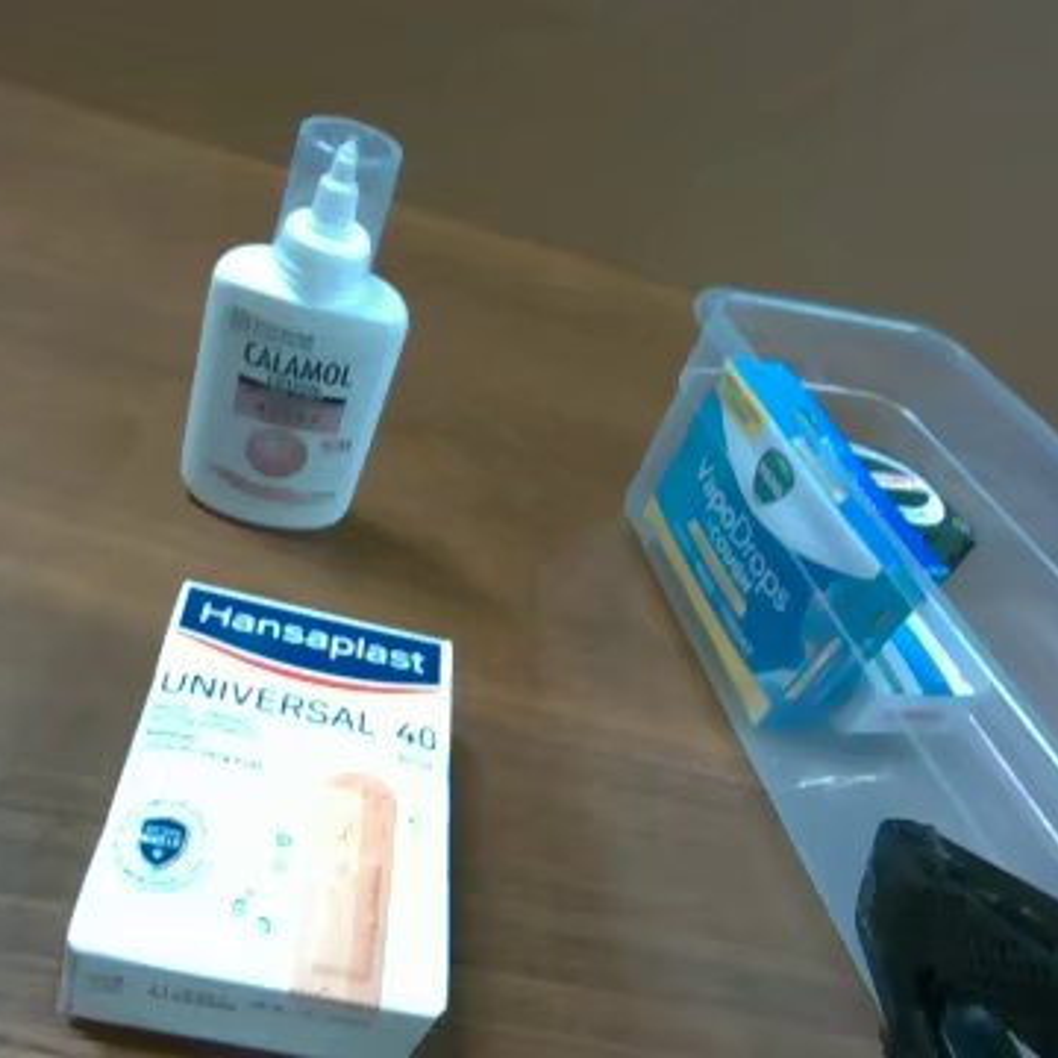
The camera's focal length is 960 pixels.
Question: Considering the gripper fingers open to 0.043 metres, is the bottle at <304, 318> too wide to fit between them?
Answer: Yes

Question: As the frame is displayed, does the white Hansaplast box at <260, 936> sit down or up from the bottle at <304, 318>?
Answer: Down

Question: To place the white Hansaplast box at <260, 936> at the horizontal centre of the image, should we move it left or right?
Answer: Right

